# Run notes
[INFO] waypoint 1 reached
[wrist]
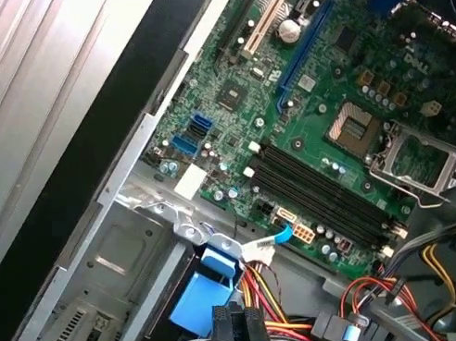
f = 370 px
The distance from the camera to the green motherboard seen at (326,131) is 13 inches.
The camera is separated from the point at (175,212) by 7 inches.
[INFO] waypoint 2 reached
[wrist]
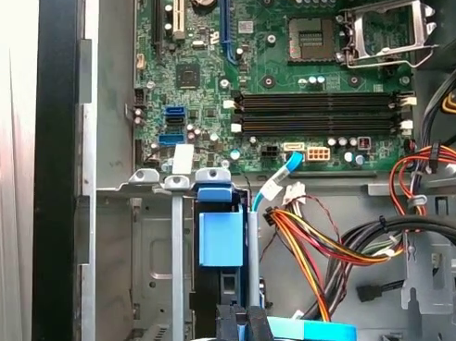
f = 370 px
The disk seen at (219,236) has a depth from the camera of 7 inches.
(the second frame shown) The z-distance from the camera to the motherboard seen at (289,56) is 13 inches.
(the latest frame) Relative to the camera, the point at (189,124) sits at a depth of 13 inches.
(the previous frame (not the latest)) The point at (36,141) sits 12 inches from the camera.
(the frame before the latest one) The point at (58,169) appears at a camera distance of 6 inches.
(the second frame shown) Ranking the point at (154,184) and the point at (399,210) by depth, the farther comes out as the point at (399,210).
